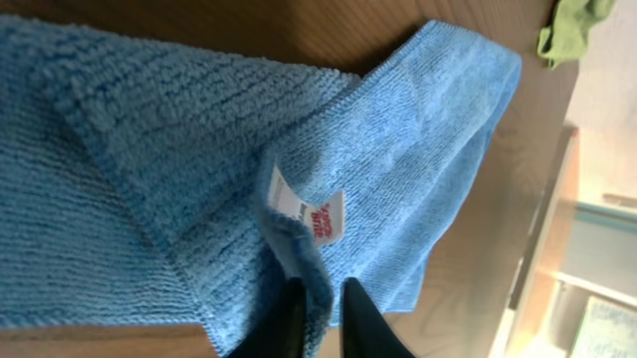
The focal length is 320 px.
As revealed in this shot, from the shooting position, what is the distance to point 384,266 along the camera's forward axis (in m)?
0.21

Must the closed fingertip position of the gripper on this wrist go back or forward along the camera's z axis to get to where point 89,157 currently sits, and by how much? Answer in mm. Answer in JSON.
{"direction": "back", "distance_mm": 17}

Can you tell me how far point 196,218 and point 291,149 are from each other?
4.0cm

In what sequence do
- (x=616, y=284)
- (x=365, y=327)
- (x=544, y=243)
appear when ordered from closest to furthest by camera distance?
(x=365, y=327)
(x=544, y=243)
(x=616, y=284)

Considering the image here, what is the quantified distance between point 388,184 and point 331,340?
0.356ft

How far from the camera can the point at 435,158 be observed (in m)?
0.20

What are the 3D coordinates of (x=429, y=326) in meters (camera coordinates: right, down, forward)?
(0.118, 0.162, 0.353)

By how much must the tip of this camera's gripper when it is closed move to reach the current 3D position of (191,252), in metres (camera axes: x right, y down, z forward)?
(-0.040, -0.011, 0.006)

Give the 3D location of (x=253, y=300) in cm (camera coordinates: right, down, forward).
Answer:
(-2.5, 4.4, 11.8)

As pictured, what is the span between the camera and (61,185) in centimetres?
7.7

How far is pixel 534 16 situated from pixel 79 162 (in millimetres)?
461

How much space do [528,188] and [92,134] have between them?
28.26 inches

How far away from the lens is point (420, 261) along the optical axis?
24.6 cm

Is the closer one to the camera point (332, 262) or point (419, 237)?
point (332, 262)

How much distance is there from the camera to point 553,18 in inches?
16.14

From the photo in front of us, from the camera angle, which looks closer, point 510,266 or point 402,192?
point 402,192

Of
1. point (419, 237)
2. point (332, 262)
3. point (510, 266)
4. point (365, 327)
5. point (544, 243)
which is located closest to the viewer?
point (365, 327)

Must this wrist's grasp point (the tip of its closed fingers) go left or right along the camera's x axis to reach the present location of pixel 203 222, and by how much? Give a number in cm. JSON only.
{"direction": "left", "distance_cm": 3.6}

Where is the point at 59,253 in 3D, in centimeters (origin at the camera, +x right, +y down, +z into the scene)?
(-6.6, 1.8, 8.0)

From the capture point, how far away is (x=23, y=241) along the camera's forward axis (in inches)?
2.94

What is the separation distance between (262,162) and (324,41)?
6.2cm

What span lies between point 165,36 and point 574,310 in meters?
3.29

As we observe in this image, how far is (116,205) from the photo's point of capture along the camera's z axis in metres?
0.09

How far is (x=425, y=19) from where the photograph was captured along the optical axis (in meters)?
0.19

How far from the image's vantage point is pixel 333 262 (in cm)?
14.7

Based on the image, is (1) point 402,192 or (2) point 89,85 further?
(1) point 402,192

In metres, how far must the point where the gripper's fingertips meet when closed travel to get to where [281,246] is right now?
0.02
